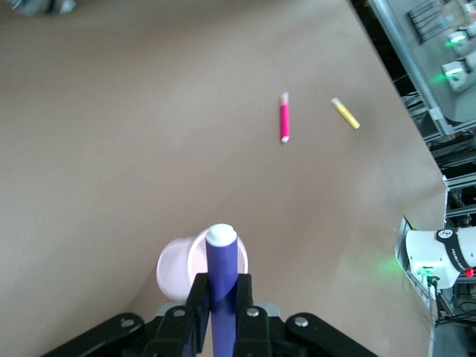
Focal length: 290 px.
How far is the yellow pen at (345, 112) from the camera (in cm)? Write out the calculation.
Actual span ≈ 10.6 cm
Opposite edges: (333, 99), (358, 127)
Apparent span = √((358 - 333)² + (127 - 99)²) = 38 px
Depth = focal length × actual span / apparent span = 290 × 10.6 / 38 = 80.9 cm
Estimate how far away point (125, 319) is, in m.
0.110
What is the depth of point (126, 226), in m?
0.382
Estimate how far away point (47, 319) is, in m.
0.310
